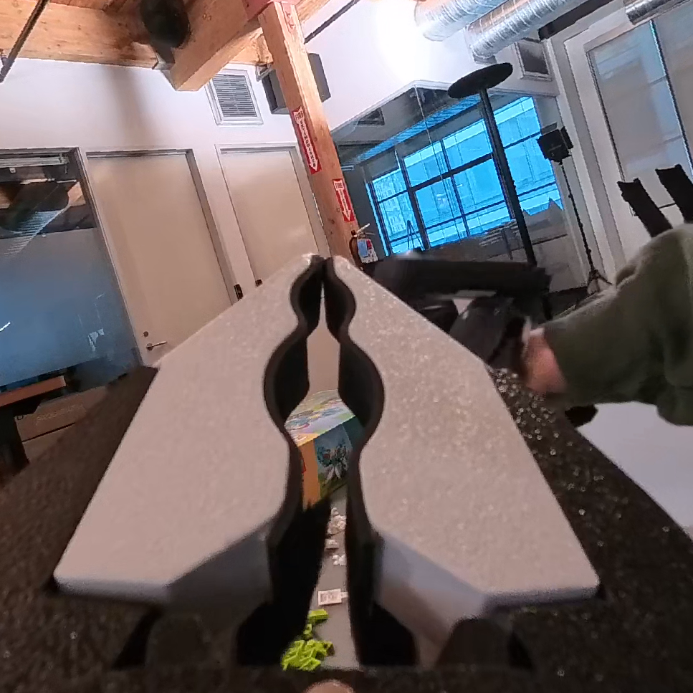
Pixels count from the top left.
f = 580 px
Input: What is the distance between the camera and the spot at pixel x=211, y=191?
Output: 188.2 in
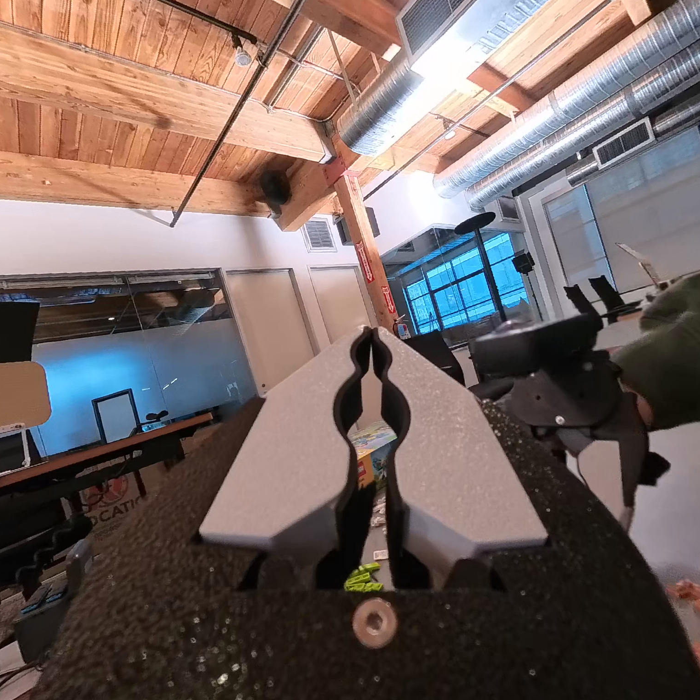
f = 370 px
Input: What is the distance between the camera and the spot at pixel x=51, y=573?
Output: 82.6 in
